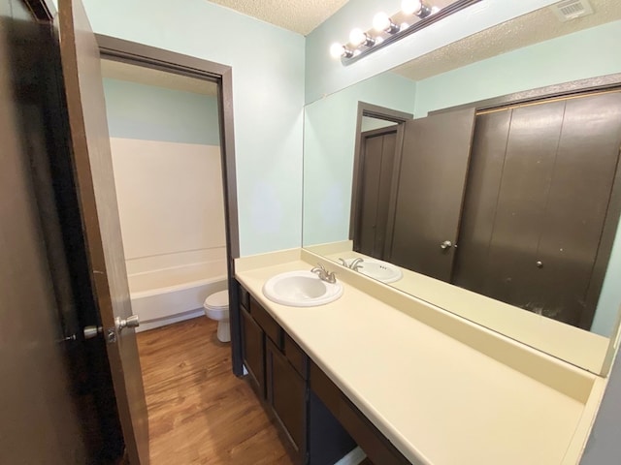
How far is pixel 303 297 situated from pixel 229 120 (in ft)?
3.80

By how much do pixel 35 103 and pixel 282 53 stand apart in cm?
133

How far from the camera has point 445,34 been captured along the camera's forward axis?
1.02m

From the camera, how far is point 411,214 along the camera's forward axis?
1.29 m

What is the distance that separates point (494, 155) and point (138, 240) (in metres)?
3.07

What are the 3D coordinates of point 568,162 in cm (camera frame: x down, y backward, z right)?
(-22, -79, 79)

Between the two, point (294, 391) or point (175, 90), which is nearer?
point (294, 391)

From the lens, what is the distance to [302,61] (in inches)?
67.9

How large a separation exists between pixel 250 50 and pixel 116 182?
1.93 meters

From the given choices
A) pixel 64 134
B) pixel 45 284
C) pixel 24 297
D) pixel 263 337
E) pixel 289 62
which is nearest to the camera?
pixel 24 297

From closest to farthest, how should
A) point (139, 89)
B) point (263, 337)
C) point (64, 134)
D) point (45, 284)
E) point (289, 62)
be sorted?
point (45, 284), point (64, 134), point (263, 337), point (289, 62), point (139, 89)

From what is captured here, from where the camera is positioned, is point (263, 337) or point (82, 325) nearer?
point (82, 325)

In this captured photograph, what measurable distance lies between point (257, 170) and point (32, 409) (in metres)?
1.40

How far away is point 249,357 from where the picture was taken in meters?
1.72

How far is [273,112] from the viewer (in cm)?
169

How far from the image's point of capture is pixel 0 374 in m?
0.48

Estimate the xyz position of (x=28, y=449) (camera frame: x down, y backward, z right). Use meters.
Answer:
(0.47, -0.56, -0.61)

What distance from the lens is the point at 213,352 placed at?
7.02 ft

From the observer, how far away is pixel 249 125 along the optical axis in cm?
160

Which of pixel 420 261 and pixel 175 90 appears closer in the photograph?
pixel 420 261

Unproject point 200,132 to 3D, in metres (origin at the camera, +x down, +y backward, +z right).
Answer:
(-1.13, -2.88, -1.24)

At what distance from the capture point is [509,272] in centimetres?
96

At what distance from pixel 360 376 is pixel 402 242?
0.75 m
